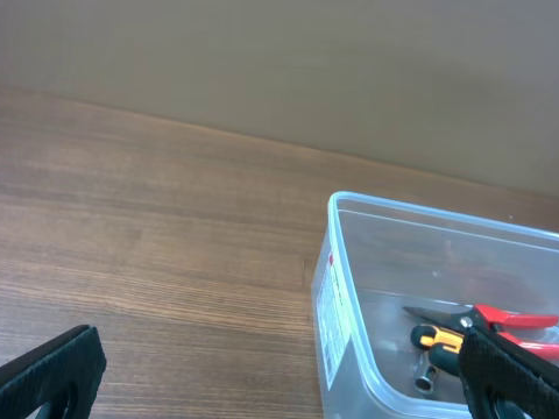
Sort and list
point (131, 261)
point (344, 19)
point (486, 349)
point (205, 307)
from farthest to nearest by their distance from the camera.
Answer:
1. point (344, 19)
2. point (131, 261)
3. point (205, 307)
4. point (486, 349)

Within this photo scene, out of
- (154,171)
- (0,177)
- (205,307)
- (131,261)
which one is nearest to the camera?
(205,307)

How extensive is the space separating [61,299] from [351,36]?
1.606ft

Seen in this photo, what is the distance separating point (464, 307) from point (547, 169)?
44.7cm

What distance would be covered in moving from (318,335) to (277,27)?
432 mm

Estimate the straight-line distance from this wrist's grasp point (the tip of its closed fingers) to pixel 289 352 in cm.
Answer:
21.1

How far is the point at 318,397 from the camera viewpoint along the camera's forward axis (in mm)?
266

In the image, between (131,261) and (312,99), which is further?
(312,99)

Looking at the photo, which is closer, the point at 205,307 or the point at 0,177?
the point at 205,307

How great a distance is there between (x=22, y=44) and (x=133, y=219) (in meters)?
0.37

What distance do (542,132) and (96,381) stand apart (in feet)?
2.46

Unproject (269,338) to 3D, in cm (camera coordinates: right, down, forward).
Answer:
(-0.8, 10.2, 29.9)

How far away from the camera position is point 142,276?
0.32 metres

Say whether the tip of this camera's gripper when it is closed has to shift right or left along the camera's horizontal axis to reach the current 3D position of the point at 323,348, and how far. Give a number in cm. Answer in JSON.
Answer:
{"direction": "right", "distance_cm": 3.1}

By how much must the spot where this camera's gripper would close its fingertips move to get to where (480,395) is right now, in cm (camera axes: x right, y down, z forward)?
(4.6, 0.9, -1.0)

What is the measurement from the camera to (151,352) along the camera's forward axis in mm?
267

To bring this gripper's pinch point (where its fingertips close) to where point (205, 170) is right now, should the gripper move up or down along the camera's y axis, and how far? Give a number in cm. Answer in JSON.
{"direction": "up", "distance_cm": 8.5}

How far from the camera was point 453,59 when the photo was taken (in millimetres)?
563

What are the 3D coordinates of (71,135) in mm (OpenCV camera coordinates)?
(-270, -96, 493)

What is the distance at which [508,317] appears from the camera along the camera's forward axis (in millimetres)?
357

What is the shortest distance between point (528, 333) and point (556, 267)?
2.76 inches

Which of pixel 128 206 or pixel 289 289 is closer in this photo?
pixel 289 289

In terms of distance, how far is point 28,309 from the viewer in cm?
27.4

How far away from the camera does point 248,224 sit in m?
0.42

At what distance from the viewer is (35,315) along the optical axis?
270mm

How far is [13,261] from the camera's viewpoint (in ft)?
1.00

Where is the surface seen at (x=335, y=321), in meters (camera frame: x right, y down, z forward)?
(0.036, 0.073, 0.244)
